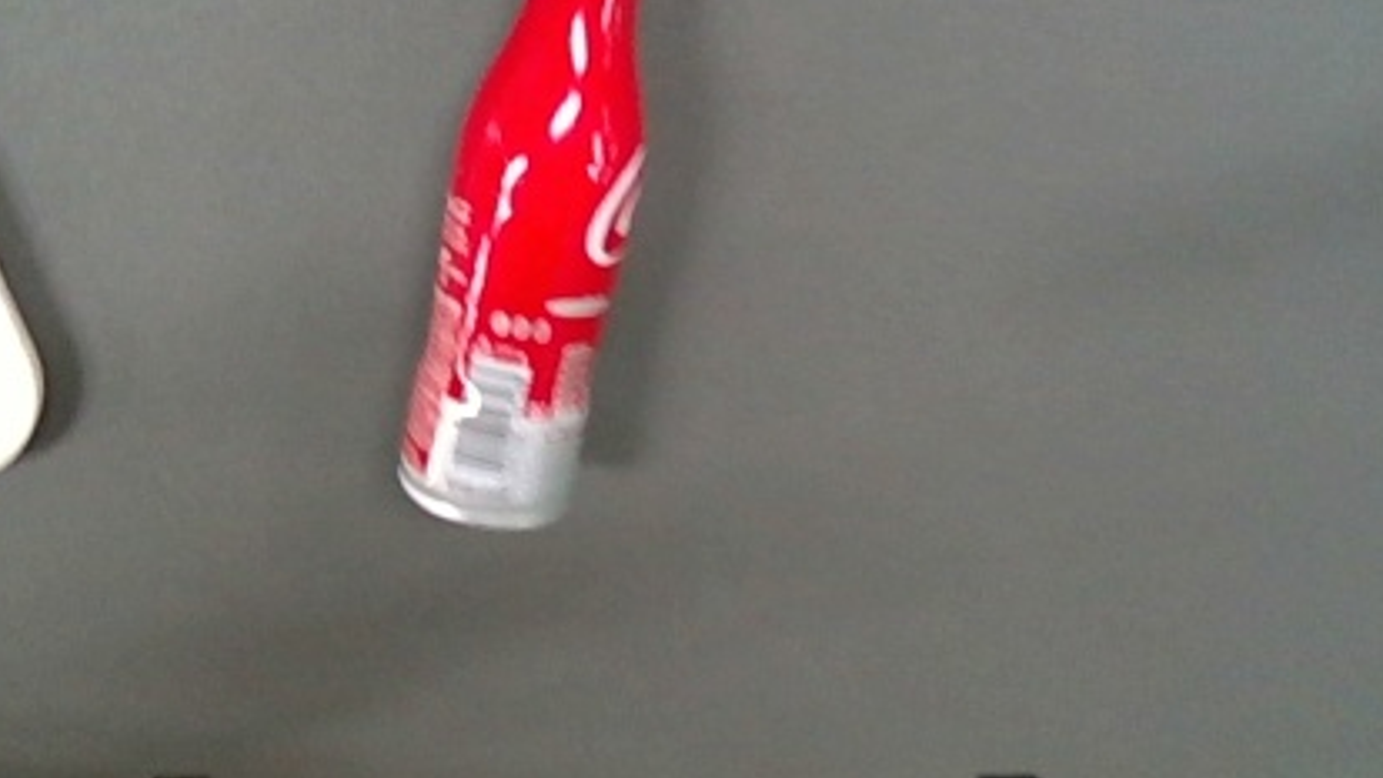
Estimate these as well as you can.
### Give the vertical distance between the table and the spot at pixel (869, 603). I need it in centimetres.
approx. 0.0 centimetres

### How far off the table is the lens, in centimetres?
approx. 38.5 centimetres

